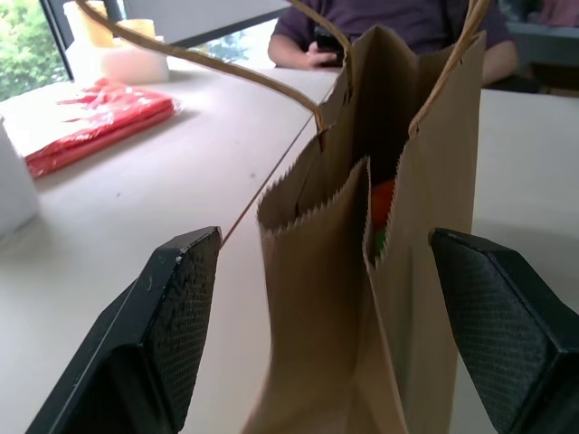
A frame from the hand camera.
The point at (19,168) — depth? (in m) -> 0.303 meters, roughly.
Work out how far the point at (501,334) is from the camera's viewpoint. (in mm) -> 69 millimeters, roughly.
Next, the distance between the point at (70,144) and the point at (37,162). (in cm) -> 3.9 centimeters or so.
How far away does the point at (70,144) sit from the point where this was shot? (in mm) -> Roughly 388 millimeters from the viewpoint.
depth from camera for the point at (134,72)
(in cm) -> The point at (134,72) sits about 58.2 centimeters away.
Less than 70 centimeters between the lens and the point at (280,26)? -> Nope.
